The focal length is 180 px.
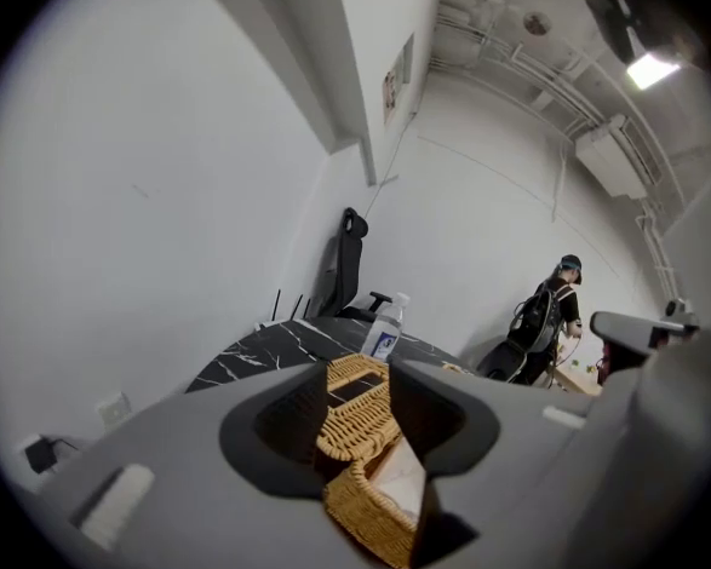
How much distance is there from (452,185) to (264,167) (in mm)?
1488

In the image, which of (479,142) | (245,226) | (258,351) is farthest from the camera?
(479,142)

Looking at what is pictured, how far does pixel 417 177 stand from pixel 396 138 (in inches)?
14.26

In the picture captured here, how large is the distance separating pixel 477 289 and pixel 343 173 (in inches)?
57.90

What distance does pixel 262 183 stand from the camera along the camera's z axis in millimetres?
488

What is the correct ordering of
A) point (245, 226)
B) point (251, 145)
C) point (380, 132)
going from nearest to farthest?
point (251, 145) → point (245, 226) → point (380, 132)

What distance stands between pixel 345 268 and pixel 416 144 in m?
1.27

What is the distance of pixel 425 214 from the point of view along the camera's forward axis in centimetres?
141.1

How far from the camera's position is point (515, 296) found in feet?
4.69

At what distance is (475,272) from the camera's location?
1.45 metres

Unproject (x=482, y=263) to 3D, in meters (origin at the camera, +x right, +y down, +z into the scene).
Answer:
(1.126, -0.177, 1.421)

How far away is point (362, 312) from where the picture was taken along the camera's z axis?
38.11 inches

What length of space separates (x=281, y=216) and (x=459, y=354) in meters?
1.89

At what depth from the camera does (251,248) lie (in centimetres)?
59.0

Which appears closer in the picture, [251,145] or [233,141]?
[233,141]

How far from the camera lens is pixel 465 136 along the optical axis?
1204mm

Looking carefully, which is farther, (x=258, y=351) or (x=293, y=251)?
(x=293, y=251)

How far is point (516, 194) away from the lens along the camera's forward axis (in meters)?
1.24

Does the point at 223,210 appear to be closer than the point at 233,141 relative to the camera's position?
No

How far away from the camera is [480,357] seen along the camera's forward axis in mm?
1592

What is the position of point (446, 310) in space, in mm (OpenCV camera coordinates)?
(818, 241, 1547)

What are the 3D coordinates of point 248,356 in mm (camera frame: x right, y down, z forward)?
(-175, 121, 268)

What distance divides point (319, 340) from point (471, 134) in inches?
79.97
